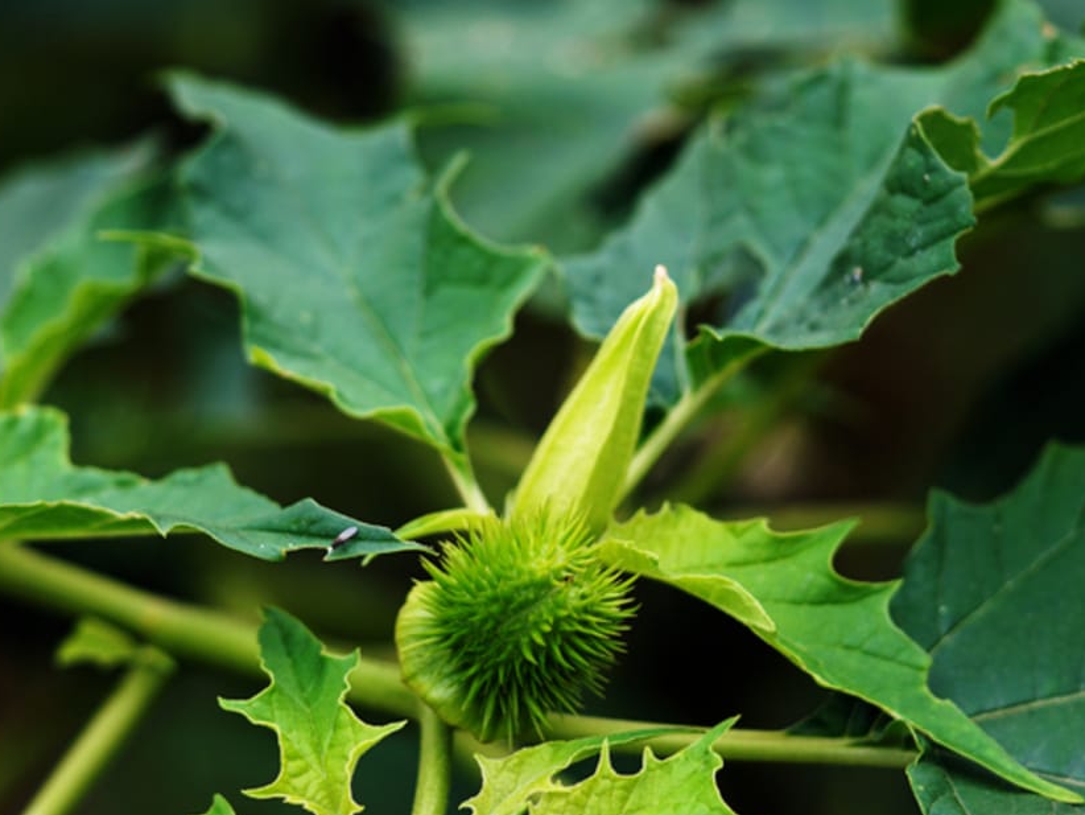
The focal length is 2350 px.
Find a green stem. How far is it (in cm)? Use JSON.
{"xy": [151, 617], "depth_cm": 39.2}
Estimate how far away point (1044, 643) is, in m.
0.349
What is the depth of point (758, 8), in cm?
51.4
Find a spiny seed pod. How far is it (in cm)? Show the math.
Position in the image: (512, 626)
Opposite edges: (419, 692), (606, 563)
Size in pixels = √((606 - 419)² + (692 - 563)²) = 227 px
Actual size ≈ 3.1 cm
Depth = focal length · actual size / size in pixels = 2350 · 3.1 / 227 = 32.1 cm
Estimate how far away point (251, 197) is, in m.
0.397
